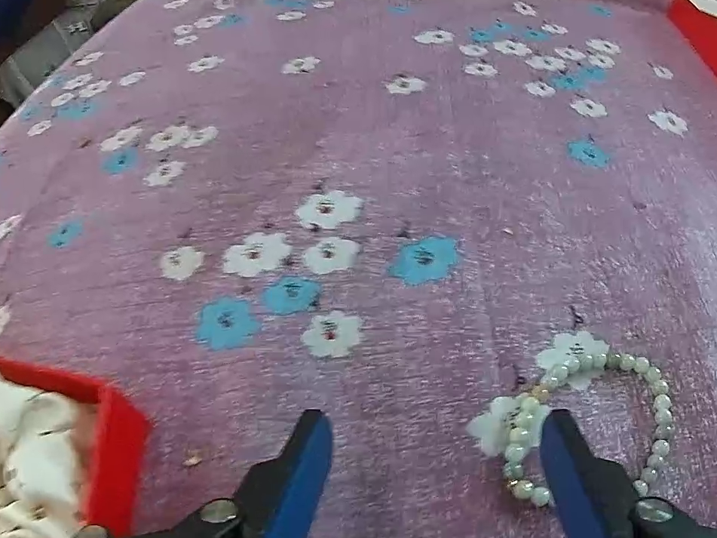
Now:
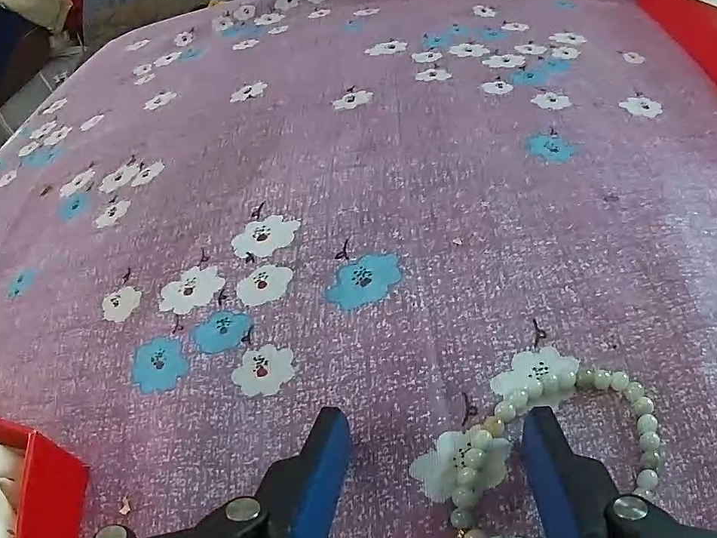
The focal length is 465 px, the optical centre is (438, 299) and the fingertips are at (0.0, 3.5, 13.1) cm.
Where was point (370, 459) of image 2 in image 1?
[432, 417]
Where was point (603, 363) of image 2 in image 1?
[628, 349]
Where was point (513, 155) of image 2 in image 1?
[555, 156]
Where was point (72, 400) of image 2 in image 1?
[131, 353]
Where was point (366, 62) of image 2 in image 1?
[416, 49]
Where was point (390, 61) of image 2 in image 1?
[438, 51]
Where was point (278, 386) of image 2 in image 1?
[347, 349]
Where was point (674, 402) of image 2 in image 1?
[684, 386]
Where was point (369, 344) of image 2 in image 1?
[431, 317]
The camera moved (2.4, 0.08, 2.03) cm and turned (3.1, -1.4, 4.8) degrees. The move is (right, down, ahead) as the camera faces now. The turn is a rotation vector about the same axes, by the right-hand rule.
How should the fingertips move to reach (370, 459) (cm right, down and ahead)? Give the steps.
Match in image 1: (432, 417)
Lens distortion: small
With the camera's turn undone = (432, 417) rotated by (-3.1, 1.4, -4.8) degrees = (454, 444)
Parallax in x = 454 - 370 = 84 px
Pixels from centre = 454 - 438 = 16 px
Depth = (focal length * move right - pixels from centre * move ahead) / parallax = (465 * 2.4 - 16 * 2.03) / 84 = (1116 - 32.48) / 84 = 1083.52 / 84 = 12.9 cm
Right of the camera ~ -2.0 cm
Down from the camera ~ 4.7 cm
Offset = (right, down, depth) - fingertips = (-2.0, 4.7, 12.9) - (0.0, 3.5, 13.1) = (-2.0, 1.2, -0.2) cm
Between the fingers? maybe
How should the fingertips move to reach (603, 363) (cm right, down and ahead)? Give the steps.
Match in image 1: (628, 349)
Lens distortion: too large to triangulate
Depth by eye ~ 13.6 cm
Right of the camera ~ 5.1 cm
Down from the camera ~ 2.0 cm
Offset = (right, down, depth) - fingertips = (5.1, 2.0, 13.6) - (0.0, 3.5, 13.1) = (5.1, -1.5, 0.5) cm
Between the fingers? no
